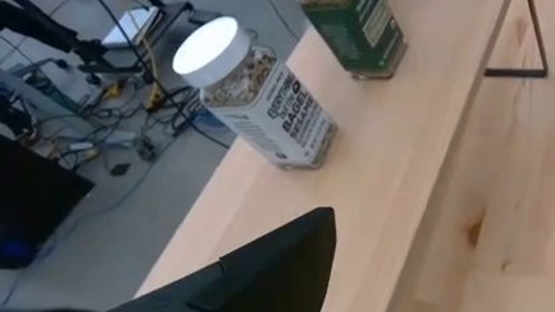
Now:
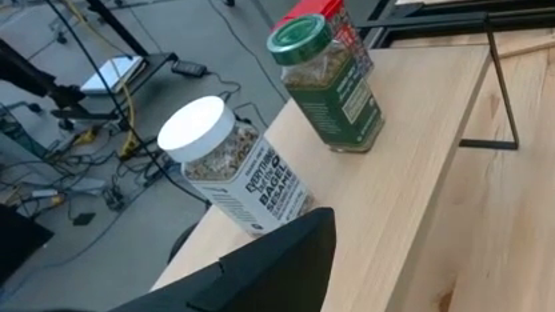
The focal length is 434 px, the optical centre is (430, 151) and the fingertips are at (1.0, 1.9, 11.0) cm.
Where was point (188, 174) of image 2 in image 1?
[207, 100]
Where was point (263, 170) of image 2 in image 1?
[284, 95]
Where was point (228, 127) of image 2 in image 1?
[244, 49]
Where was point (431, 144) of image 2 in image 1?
[457, 67]
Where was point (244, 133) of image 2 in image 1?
[261, 56]
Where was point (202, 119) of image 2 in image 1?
[216, 40]
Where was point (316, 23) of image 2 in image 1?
out of view
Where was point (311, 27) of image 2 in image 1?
out of view
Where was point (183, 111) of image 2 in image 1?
[196, 34]
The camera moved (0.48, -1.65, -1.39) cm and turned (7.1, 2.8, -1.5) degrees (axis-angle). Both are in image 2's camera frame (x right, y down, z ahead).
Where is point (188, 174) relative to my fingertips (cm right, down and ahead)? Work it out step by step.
Same point in image 1: (207, 100)
Lens distortion: small
Corrected for the turn = (207, 100) rotated by (-7.1, -2.8, 1.5) degrees = (182, 147)
Shift in y = 147 - 174 = -27 px
Pixels from centre = 147 - 151 = -4 px
Depth = (focal length * move down - pixels from centre * move ahead) / shift = (434 * (-1.65) - (-4) * (-1.39)) / (-27) = (-716.1 - 5.56) / (-27) = -721.66 / (-27) = 26.7 cm
Right of the camera = (x - centre x) * depth / focal length = (188 - 430) * 26.7 / 434 = -14.9 cm
Down from the camera = (y - centre y) * depth / focal length = (174 - 151) * 26.7 / 434 = 1.4 cm
Offset = (right, down, depth) - fingertips = (-14.9, 1.4, 26.7) - (1.0, 1.9, 11.0) = (-15.9, -0.5, 15.7) cm
Would the fingertips close on that exact spot? no
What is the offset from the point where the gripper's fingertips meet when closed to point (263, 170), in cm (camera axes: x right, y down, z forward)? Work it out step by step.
Same point in image 1: (284, 95)
Lens distortion: small
Corrected for the turn = (284, 95) rotated by (-7.1, -2.8, 1.5) degrees = (262, 144)
Shift in y = 144 - 170 = -26 px
Pixels from centre = 144 - 151 = -7 px
Depth = (focal length * move down - pixels from centre * move ahead) / shift = (434 * (-1.65) - (-7) * (-1.39)) / (-26) = (-716.1 - 9.73) / (-26) = -725.83 / (-26) = 27.9 cm
Right of the camera = (x - centre x) * depth / focal length = (263 - 430) * 27.9 / 434 = -10.7 cm
Down from the camera = (y - centre y) * depth / focal length = (170 - 151) * 27.9 / 434 = 1.2 cm
Offset = (right, down, depth) - fingertips = (-10.7, 1.2, 27.9) - (1.0, 1.9, 11.0) = (-11.7, -0.7, 16.9) cm
Would the fingertips close on that exact spot? no
